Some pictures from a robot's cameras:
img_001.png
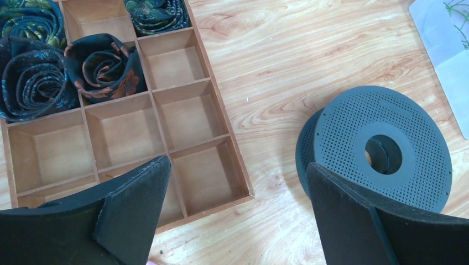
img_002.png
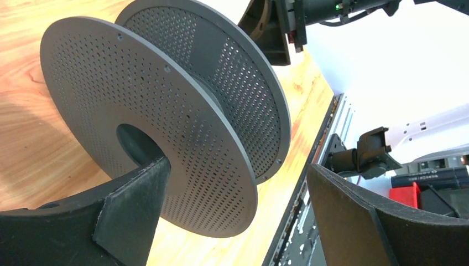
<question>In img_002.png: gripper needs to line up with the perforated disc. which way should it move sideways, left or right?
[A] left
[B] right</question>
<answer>A</answer>
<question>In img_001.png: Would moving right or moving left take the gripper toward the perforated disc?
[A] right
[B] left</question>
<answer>A</answer>
